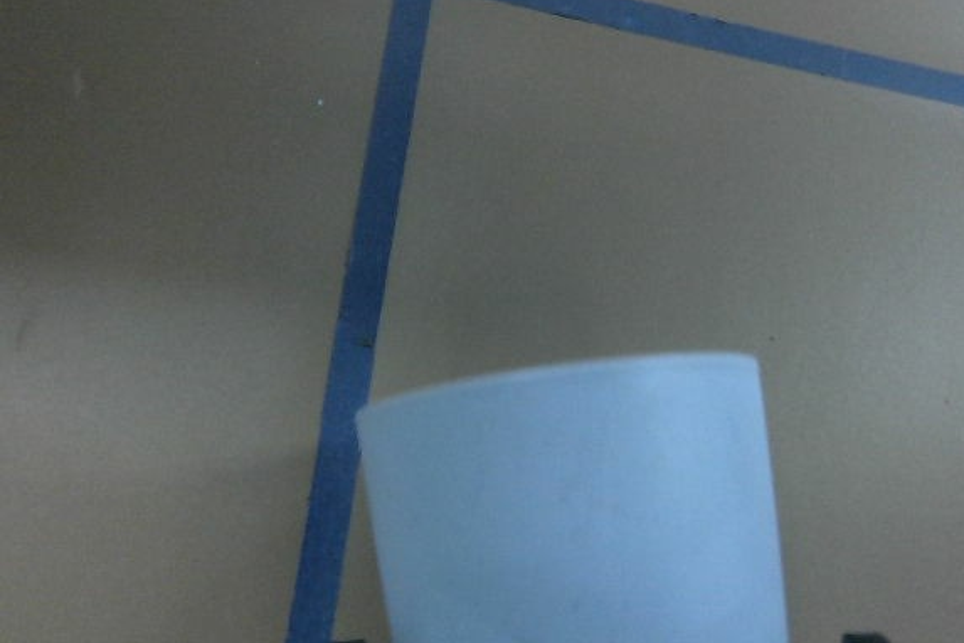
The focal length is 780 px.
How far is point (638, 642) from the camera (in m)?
0.12
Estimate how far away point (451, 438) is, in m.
0.13
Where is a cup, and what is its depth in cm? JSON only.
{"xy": [574, 515], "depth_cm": 12.4}
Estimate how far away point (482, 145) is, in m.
0.19
